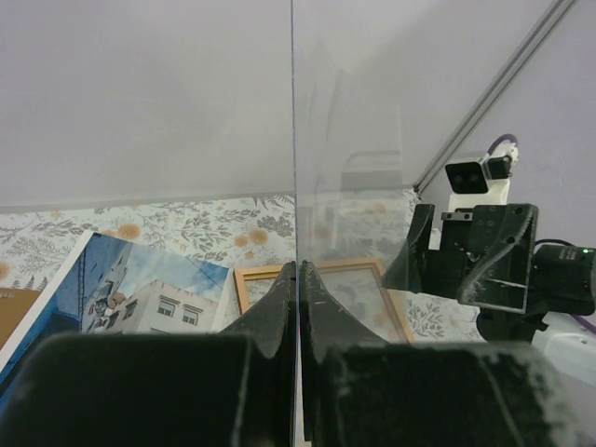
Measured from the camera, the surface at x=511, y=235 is 32.7 cm away.
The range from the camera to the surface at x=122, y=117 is 61.6 cm.
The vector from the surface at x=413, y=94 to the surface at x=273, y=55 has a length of 35.0 cm.
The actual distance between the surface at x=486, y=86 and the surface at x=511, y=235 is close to 68.5 cm.
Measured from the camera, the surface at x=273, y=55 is 62.0 cm away.
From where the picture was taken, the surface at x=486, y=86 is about 86.6 cm away.
